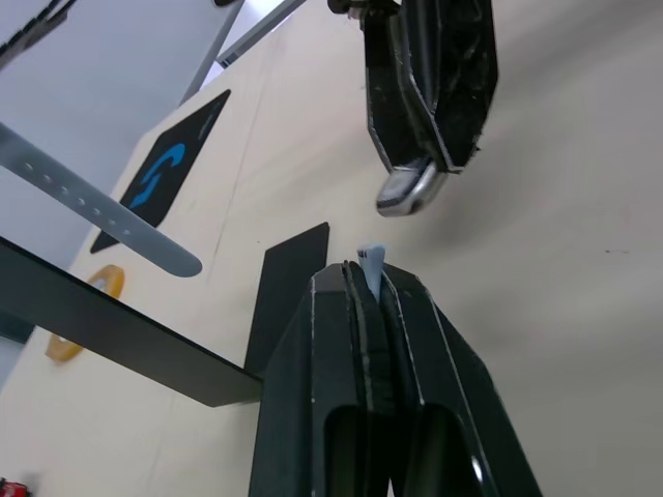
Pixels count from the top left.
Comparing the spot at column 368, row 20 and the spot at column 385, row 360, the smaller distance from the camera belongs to the spot at column 385, row 360.
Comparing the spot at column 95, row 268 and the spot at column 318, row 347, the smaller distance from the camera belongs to the spot at column 318, row 347.
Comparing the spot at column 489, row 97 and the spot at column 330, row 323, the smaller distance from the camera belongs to the spot at column 330, row 323.
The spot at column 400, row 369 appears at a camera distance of 62 mm.
